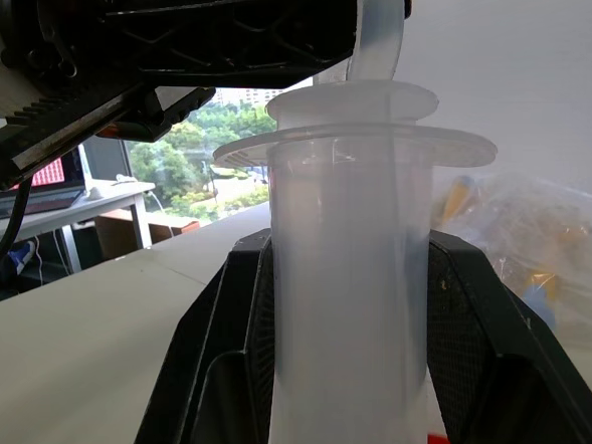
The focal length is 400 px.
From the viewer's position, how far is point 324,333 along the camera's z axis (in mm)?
78

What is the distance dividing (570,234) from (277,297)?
428 mm

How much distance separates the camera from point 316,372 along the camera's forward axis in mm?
80

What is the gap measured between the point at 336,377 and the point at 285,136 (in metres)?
0.049

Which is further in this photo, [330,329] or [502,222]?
[502,222]

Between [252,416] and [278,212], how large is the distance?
0.039 m

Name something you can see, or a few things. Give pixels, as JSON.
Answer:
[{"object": "clear syringe", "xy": [348, 286]}]

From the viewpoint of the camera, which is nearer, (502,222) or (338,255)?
(338,255)

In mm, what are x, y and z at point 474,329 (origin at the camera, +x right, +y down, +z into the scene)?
(28, 17, 63)

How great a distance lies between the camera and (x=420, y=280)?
7.8 cm

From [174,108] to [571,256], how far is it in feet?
1.314

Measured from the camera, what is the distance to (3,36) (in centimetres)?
10.8

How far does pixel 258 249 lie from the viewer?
85 millimetres

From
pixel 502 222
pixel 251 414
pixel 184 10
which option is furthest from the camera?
pixel 502 222

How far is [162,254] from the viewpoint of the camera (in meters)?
0.649

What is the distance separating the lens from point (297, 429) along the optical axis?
0.087 meters

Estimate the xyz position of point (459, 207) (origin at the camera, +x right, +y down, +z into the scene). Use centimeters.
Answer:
(18.6, -1.7, 45.3)

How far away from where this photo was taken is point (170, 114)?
12.7 cm
